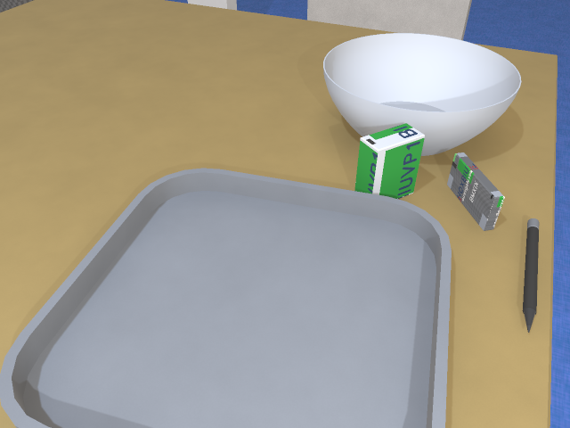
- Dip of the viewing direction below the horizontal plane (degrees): 39
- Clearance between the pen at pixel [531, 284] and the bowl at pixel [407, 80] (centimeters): 9
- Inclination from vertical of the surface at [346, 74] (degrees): 29
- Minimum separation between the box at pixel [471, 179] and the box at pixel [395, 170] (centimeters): 3
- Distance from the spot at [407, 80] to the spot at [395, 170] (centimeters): 19
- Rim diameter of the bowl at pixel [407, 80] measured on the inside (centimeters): 17
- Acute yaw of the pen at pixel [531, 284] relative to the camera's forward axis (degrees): 23
